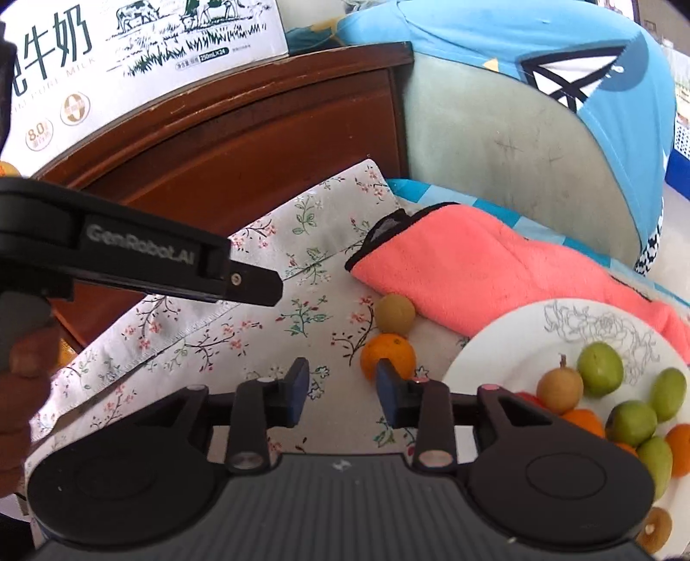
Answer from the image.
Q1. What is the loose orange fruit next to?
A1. It is next to a round brown fruit.

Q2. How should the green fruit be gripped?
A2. Close the jaws gently around its sides so it isn't bruised.

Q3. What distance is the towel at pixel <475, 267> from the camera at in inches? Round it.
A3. 8

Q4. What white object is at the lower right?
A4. Plate

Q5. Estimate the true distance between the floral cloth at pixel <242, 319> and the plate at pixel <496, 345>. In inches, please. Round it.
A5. 8

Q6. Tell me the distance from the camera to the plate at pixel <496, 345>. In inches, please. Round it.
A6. 7

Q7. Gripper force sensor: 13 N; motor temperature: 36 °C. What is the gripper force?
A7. 13 N

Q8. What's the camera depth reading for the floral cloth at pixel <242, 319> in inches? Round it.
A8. 10

